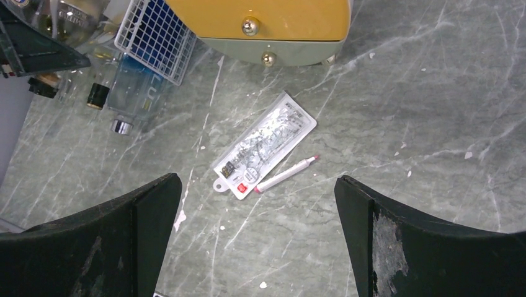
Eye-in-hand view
Q: If you were aiming the camera, would you swing it right or left to put the bottle near (134, 98) dead centre?
A: left
Q: In normalised coordinates running from -1 at the left edge to +1 at the right edge, is the bottle near (134, 98)'s horizontal coordinate negative or positive?
A: negative
